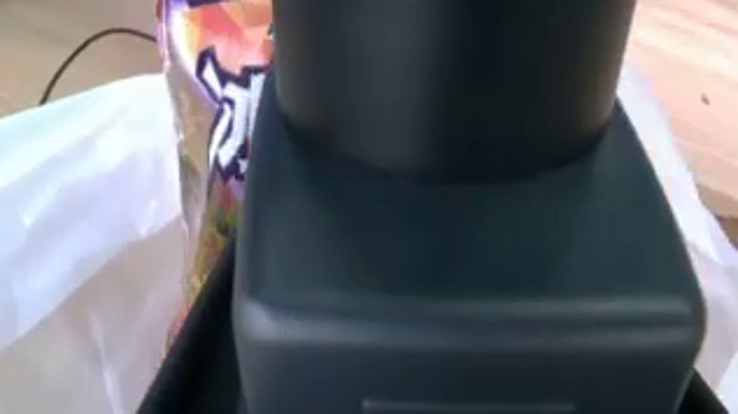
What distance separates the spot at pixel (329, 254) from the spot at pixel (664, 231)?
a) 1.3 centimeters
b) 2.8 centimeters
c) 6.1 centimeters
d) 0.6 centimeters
b) 2.8 centimeters
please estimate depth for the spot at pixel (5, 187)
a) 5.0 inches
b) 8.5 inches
b) 8.5 inches
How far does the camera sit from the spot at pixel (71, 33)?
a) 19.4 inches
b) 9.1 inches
a) 19.4 inches
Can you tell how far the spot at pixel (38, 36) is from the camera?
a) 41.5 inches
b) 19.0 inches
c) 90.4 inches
b) 19.0 inches
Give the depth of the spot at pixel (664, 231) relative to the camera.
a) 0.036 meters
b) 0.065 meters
b) 0.065 meters
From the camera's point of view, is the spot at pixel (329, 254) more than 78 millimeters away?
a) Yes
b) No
b) No
